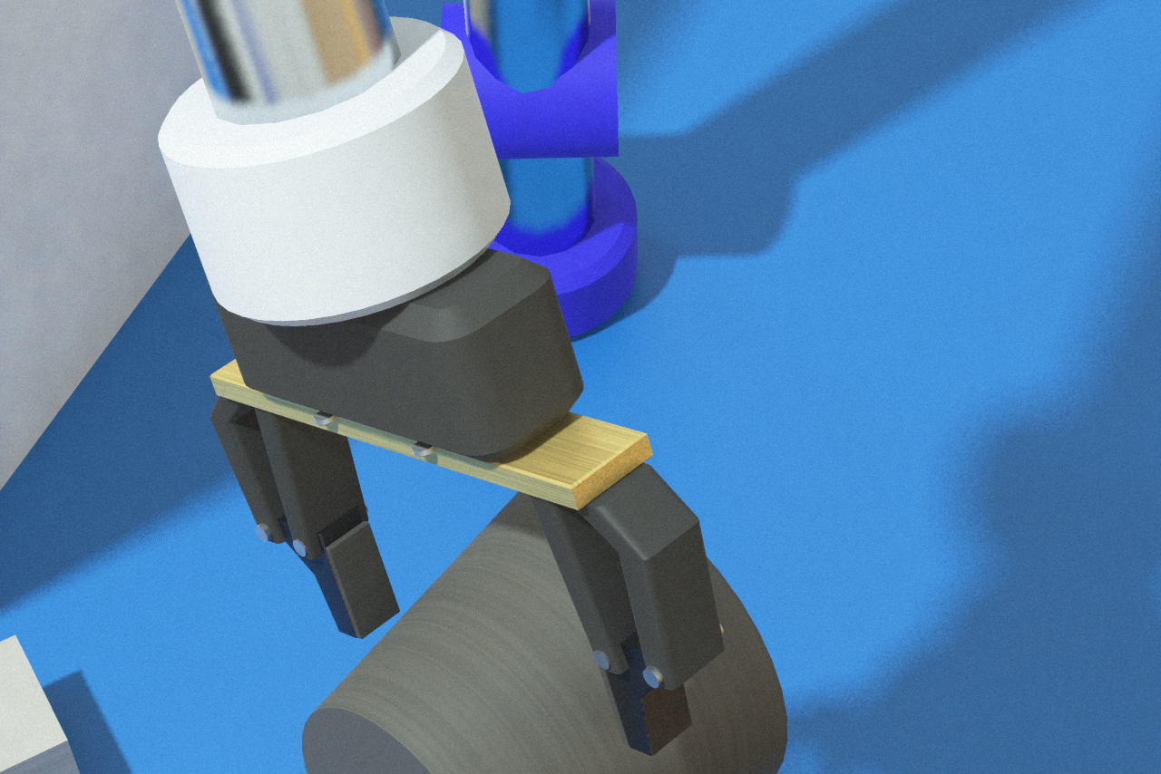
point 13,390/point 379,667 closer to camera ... Point 379,667.
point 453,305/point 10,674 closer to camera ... Point 453,305.
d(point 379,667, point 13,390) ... 370 millimeters.
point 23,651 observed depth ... 913 millimeters.
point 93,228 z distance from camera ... 981 millimeters.
